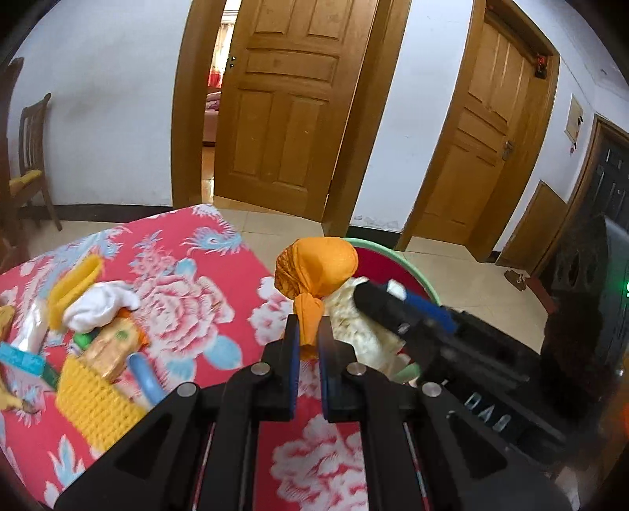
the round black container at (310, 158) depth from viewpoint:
Round black container not found
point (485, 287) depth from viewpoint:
1395 mm
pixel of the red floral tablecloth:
(189, 291)
